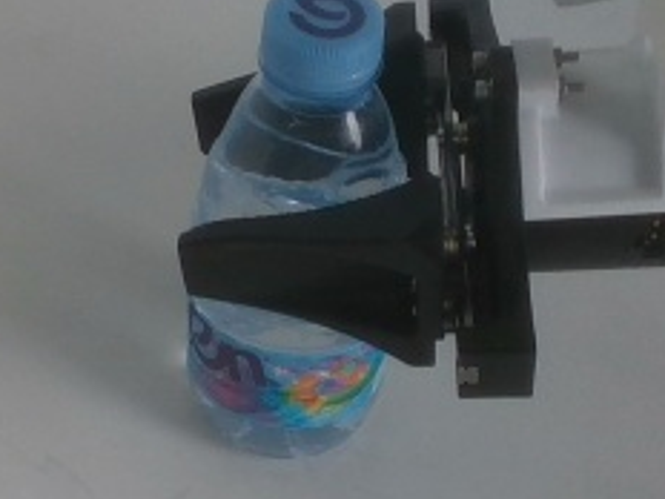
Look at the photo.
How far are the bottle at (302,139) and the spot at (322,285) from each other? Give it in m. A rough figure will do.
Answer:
0.04
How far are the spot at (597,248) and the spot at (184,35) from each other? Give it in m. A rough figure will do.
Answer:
0.28
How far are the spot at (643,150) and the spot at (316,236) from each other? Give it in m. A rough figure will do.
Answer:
0.08
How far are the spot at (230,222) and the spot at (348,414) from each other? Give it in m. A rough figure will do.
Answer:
0.10
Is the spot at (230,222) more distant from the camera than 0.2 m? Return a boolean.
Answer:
True
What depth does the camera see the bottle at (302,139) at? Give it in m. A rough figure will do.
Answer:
0.33
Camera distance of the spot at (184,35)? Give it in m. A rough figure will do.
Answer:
0.57
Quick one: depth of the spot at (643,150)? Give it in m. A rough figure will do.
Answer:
0.32
